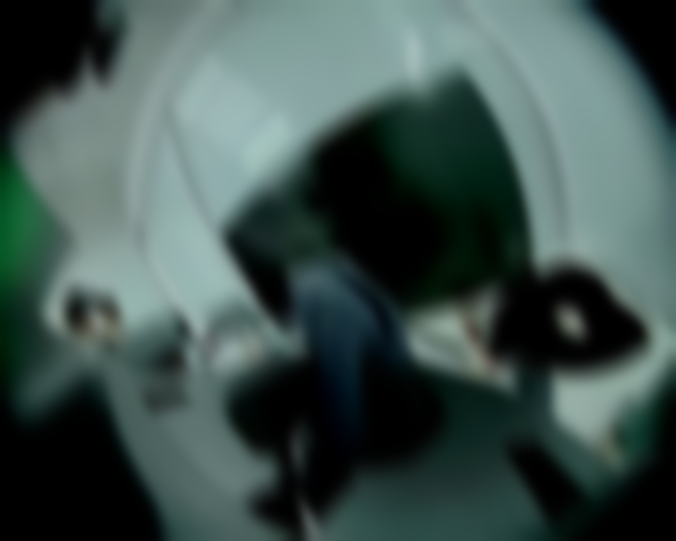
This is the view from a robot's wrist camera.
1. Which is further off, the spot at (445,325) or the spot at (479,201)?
I'd go with the spot at (445,325).
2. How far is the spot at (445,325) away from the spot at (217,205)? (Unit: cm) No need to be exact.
roughly 96 centimetres
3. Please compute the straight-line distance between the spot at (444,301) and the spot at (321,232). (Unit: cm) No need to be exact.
Approximately 26 centimetres.
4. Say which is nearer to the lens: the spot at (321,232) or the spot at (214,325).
The spot at (321,232) is closest.
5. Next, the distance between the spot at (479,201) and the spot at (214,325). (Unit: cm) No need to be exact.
Close to 163 centimetres.
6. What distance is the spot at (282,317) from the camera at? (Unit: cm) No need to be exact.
The depth is 42 centimetres.
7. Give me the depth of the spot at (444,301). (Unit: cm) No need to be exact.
The spot at (444,301) sits about 27 centimetres away.
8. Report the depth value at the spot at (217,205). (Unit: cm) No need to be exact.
Roughly 60 centimetres.
